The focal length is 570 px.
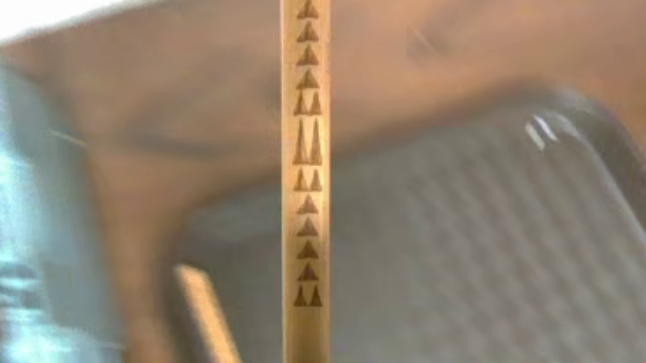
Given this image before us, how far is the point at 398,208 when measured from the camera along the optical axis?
0.339m

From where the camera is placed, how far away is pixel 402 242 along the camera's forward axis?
1.088 ft

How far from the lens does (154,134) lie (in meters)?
0.348

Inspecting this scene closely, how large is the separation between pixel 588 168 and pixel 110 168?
0.953 feet

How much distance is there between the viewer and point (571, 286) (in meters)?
0.330

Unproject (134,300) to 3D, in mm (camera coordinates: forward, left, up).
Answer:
(309, 105, -66)

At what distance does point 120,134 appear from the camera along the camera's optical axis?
34.6 centimetres

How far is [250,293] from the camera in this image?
1.031 ft

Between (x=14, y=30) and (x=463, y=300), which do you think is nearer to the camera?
(x=463, y=300)

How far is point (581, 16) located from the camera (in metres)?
0.403

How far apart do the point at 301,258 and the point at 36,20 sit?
1.169 ft

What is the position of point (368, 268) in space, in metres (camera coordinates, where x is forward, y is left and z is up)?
(0.325, -0.026, -0.050)

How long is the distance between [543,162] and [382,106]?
0.104 metres

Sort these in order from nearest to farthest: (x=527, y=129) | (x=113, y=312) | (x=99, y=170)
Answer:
(x=113, y=312) < (x=99, y=170) < (x=527, y=129)

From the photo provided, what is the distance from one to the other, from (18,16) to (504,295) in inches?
13.46

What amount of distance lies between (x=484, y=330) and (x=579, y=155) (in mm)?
127

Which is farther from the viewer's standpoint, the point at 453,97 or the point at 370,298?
the point at 453,97

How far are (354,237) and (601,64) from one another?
0.680ft

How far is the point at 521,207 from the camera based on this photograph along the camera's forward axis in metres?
0.345

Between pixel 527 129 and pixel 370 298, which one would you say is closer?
pixel 370 298

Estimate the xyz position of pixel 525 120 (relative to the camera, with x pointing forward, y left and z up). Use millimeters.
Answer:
(365, -125, 37)

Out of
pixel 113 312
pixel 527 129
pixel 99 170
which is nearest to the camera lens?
pixel 113 312

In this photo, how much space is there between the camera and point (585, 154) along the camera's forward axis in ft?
1.181
